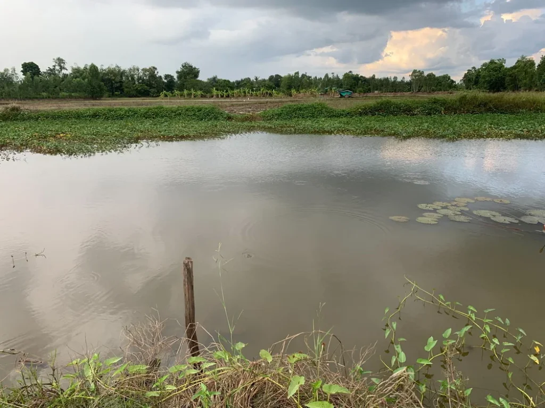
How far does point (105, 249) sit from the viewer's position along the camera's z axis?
15.4 feet

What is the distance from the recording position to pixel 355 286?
3.85m

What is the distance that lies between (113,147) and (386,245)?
10.9 meters

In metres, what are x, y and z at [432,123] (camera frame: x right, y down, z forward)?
(7.98, -4.01, 16.30)

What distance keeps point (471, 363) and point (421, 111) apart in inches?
805

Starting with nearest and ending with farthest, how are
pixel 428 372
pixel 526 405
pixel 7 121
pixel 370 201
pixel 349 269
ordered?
pixel 526 405 < pixel 428 372 < pixel 349 269 < pixel 370 201 < pixel 7 121

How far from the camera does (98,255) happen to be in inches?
177

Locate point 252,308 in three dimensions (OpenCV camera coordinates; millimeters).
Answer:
(-219, 1117, 3500)

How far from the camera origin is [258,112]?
21.2m

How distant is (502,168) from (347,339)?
315 inches

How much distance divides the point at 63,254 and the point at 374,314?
4.15m

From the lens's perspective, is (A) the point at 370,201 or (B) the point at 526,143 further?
(B) the point at 526,143

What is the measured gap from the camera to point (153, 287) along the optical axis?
385 cm

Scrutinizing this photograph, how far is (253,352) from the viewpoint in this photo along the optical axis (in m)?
2.93

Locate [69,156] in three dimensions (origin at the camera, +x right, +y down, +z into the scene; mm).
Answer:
(-6592, -1533, 10672)

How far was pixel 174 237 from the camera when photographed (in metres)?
5.04

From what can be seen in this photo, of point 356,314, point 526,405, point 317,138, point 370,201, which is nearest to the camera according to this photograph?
point 526,405

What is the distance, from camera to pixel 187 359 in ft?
7.76

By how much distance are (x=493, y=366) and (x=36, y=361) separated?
367 cm

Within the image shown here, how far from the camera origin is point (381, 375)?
2.67 m

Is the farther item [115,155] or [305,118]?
[305,118]

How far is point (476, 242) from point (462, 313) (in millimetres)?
2162

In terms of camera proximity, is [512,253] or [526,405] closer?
[526,405]
